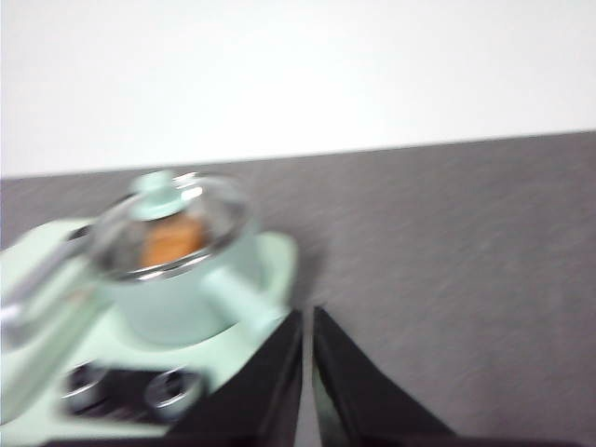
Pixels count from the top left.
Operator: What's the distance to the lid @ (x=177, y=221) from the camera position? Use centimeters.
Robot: Roughly 38.5 centimeters
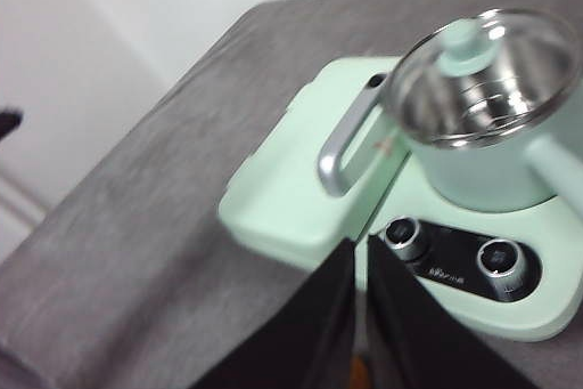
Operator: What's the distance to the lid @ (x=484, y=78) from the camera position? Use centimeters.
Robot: Roughly 40.5 centimeters
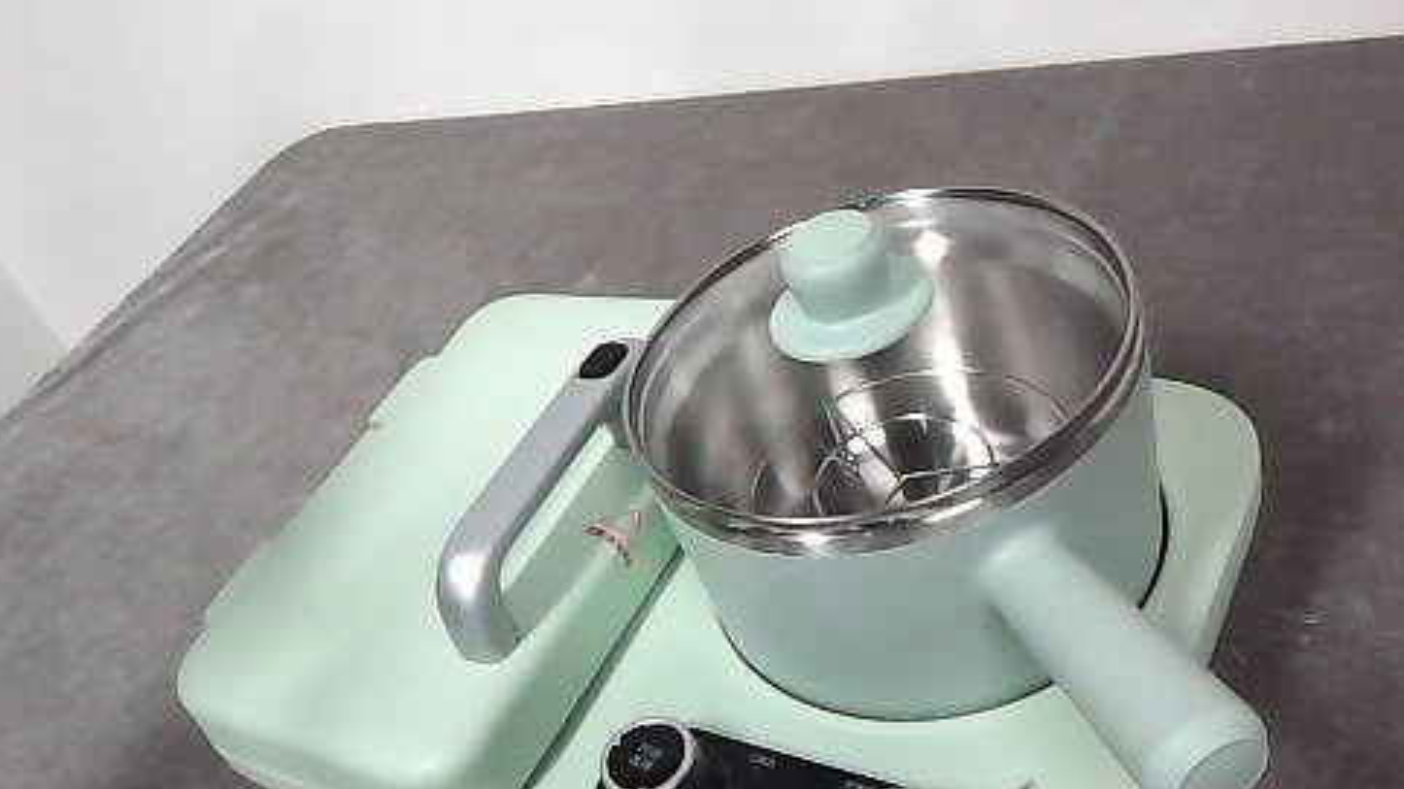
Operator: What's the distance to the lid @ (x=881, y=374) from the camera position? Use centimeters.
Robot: Roughly 39.3 centimeters
